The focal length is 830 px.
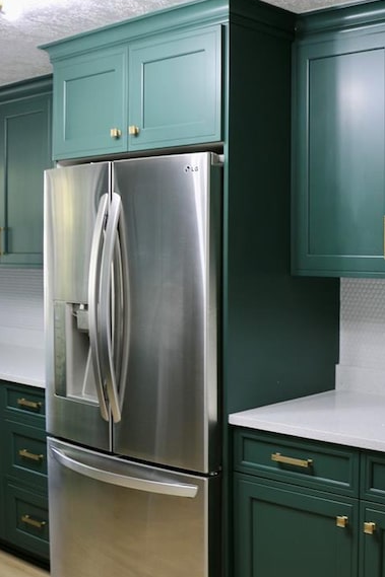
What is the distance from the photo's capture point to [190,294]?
2.90 m

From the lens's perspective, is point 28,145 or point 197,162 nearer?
point 197,162

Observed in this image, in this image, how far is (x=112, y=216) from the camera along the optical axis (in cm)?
311

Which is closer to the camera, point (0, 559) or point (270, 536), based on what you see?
point (270, 536)

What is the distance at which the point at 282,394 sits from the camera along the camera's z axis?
10.4 ft

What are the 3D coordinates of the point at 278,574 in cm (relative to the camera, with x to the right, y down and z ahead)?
(30, 99, 283)

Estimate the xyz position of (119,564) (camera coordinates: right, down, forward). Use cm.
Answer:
(-28, 105, 318)

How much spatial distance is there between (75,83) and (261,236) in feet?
3.58

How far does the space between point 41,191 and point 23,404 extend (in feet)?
3.72

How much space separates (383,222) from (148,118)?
97cm

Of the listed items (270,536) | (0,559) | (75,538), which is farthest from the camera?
(0,559)

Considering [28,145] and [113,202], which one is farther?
[28,145]

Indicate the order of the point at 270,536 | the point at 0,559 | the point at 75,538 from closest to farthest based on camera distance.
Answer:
the point at 270,536
the point at 75,538
the point at 0,559

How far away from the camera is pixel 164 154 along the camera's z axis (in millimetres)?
3183

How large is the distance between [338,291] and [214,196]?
33.0 inches

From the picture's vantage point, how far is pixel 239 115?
292 centimetres

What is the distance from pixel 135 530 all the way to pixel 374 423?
3.30ft

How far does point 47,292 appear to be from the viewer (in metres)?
3.48

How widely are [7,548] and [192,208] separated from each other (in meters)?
2.15

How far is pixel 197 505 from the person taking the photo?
2929 millimetres

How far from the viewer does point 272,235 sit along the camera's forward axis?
3078 millimetres

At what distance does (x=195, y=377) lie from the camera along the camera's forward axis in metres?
2.91

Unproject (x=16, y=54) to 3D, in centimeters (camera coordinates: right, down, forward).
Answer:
(-78, -105, 376)
